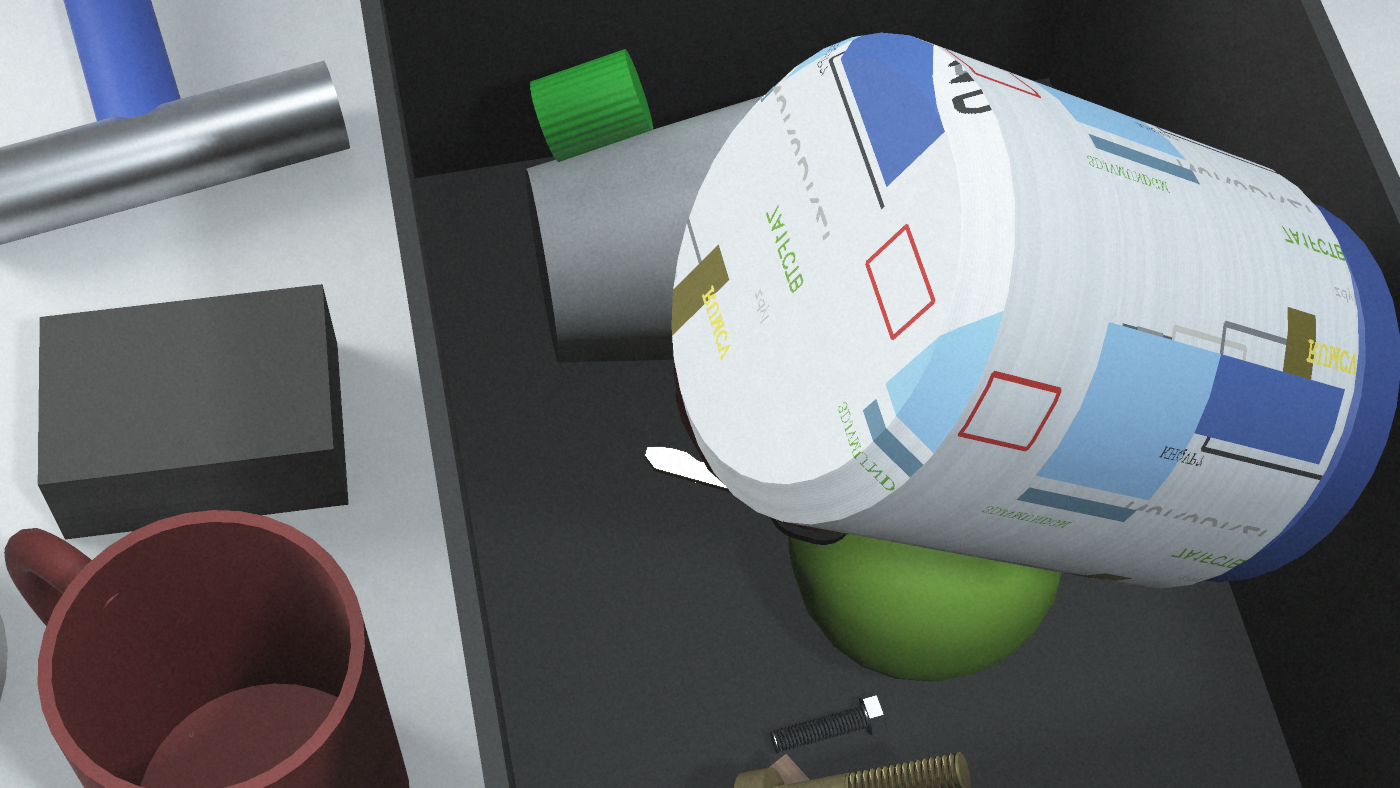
what is distance of the jar located at (1025,327) to the camera
Use cm. -> 36.8
The spot at pixel (1393,405) and the spot at pixel (810,70): distance in cm? -> 12.8
Need depth of the spot at pixel (269,367) from the camera. Use cm. -> 60.8
ok so the cap located at (591,105) and the spot at pixel (810,70), which one is further away from the camera in this shot -> cap located at (591,105)
Estimate the camera's range to the spot at pixel (333,11). Use cm. -> 71.1
Along the viewing direction, how far away is the bolt located at (833,725) in cm? -> 57.5
